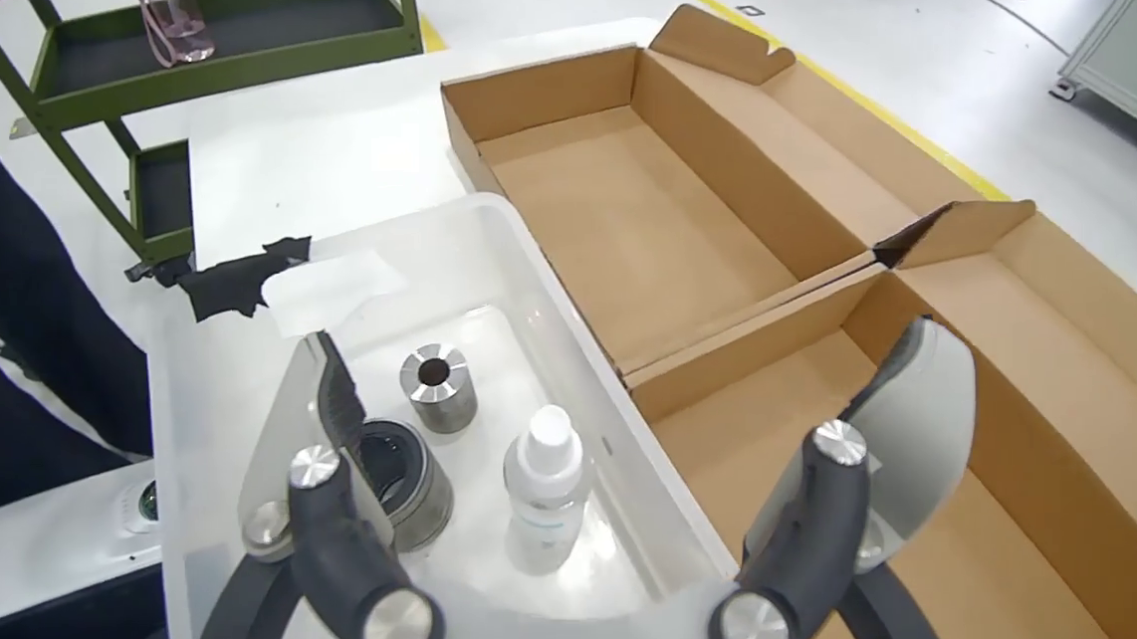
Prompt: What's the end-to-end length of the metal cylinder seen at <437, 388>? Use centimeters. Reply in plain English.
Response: Measured end to end, the metal cylinder seen at <437, 388> is approximately 6 centimeters.

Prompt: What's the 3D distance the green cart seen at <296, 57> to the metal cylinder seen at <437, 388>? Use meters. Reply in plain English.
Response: The straight-line distance between the green cart seen at <296, 57> and the metal cylinder seen at <437, 388> is 0.91 meters.

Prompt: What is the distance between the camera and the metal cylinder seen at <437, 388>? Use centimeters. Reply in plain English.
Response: The metal cylinder seen at <437, 388> sits 27 centimeters from the camera.

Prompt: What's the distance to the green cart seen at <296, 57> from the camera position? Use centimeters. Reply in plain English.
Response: The green cart seen at <296, 57> lies at roughly 87 centimeters from the camera.

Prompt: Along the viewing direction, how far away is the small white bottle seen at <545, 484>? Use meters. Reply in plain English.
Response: Measured from the camera, the small white bottle seen at <545, 484> is 0.18 meters away.

